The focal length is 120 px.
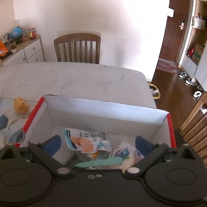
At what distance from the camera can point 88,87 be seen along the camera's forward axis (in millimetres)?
435

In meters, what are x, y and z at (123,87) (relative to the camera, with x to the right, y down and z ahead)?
(0.075, -0.060, 0.444)

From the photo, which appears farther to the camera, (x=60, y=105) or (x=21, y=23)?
(x=21, y=23)

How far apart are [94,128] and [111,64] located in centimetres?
106.7

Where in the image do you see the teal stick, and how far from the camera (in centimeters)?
(99, 162), 20.9 centimeters

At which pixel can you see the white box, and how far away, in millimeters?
[101,110], 245 millimeters

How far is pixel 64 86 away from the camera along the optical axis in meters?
0.439

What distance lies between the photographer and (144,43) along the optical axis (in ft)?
3.327

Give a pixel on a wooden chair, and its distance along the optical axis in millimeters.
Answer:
(80,38), 993 millimeters

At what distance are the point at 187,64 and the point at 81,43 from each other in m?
2.322

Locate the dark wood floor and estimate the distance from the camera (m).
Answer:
[173, 89], 1.776 m

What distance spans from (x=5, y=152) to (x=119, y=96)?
1.232 ft

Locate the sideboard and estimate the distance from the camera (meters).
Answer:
(29,51), 0.930 meters

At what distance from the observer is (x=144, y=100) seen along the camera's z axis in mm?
402

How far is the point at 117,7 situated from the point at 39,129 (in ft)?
3.641

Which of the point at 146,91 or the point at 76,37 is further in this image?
the point at 76,37

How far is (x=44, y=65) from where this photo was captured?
0.565m

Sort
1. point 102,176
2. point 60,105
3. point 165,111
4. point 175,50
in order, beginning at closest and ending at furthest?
1. point 102,176
2. point 165,111
3. point 60,105
4. point 175,50

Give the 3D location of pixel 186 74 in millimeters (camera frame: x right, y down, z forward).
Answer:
(1800, -641, 2051)

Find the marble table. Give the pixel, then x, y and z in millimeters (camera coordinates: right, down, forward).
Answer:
(73,79), at (-124, -99, 470)

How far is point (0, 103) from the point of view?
36.4cm

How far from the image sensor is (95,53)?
3.654ft

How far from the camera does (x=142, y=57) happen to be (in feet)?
3.679
